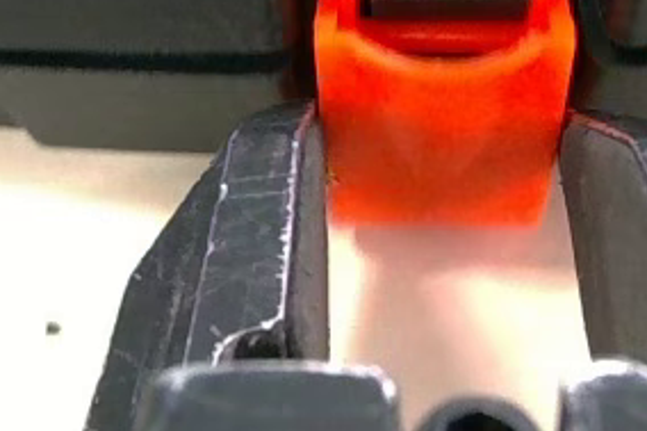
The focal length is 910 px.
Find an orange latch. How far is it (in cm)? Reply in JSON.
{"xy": [445, 53], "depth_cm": 9.5}
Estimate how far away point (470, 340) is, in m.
0.110
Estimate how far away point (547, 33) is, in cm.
9.2
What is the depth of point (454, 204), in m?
0.110
